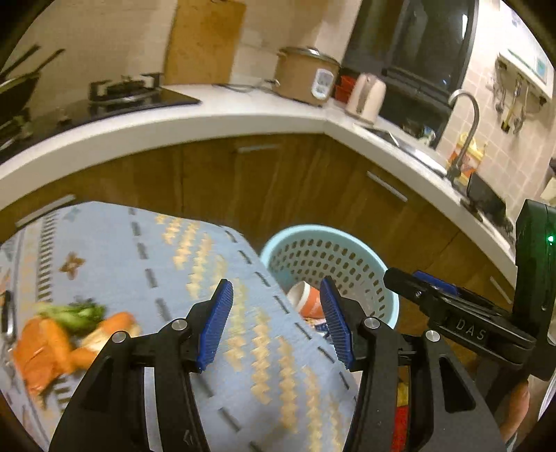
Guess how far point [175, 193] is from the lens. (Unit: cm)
Approximately 41.5 centimeters.
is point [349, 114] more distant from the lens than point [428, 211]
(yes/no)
Yes.
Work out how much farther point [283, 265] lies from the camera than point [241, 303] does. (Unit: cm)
Approximately 25.1 centimeters.
